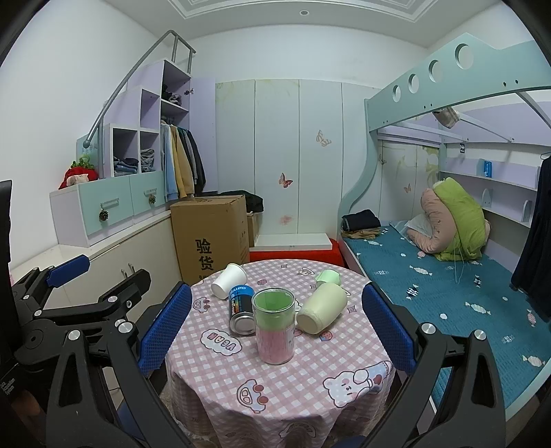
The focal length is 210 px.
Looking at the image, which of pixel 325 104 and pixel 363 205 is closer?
pixel 325 104

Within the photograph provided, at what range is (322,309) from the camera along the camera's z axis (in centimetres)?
38.0

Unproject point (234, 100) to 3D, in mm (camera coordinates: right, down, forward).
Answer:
(-370, -1119, 1663)

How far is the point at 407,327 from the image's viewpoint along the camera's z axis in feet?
0.230

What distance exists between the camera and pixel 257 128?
173.3 centimetres

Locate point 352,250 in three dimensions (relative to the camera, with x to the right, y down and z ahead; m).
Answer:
(0.575, 0.195, 1.507)

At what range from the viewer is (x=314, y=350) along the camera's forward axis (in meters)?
0.346

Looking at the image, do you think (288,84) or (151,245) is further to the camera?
(288,84)

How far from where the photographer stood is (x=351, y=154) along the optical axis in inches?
68.67

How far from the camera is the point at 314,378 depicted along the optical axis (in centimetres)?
28.2

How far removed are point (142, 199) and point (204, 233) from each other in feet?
1.460

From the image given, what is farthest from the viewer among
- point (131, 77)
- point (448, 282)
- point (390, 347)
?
point (131, 77)

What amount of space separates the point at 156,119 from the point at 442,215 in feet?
7.014

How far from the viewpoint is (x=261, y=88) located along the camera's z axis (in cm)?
162.7

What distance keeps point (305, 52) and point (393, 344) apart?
7.253 ft

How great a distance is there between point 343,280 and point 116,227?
106.6cm

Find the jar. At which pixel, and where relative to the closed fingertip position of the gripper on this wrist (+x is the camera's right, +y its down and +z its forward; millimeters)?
(274, 327), offset (-1, 120, 165)

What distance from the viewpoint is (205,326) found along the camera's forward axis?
16.38 inches
